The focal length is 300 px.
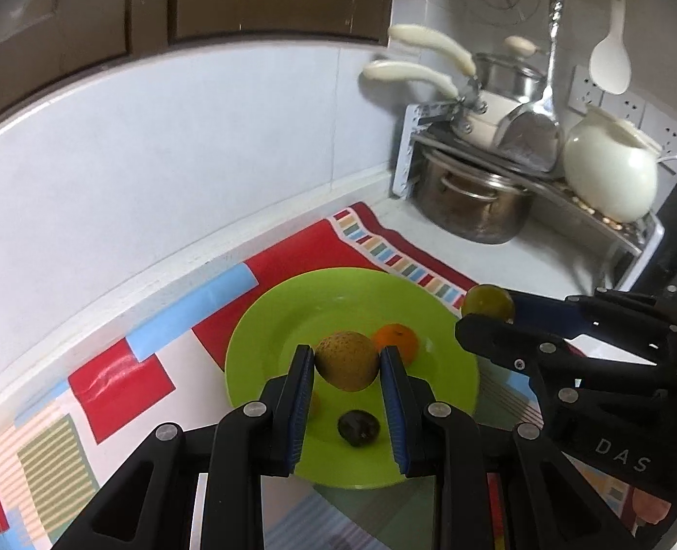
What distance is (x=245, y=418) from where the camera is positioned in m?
0.07

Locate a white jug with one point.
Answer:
[610,170]

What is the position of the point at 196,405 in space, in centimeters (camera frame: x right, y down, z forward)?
(-12.3, 11.2, 21.9)

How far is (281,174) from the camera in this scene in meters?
0.33

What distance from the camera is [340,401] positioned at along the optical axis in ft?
0.76

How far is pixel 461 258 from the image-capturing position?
388mm

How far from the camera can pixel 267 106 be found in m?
0.26

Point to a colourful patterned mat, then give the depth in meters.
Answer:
(122, 381), 0.217 meters

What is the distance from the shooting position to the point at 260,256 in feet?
1.10

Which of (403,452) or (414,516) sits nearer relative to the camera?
(403,452)

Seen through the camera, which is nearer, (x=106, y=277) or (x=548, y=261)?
(x=106, y=277)

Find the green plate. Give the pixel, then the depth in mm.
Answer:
(272, 332), 268 mm

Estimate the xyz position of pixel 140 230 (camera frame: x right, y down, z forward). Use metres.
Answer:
(-0.182, -0.041, 0.228)

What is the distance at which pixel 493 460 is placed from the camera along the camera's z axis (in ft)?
0.20

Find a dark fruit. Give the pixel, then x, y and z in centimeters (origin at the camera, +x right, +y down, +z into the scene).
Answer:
(358,427), at (1.4, 10.8, 19.1)

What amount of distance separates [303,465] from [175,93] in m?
0.30

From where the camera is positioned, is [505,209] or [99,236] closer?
[99,236]

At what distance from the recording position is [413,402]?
0.08m

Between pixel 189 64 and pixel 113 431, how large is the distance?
32.3cm

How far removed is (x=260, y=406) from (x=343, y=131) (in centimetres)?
35.9

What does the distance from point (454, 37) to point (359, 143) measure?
0.938ft
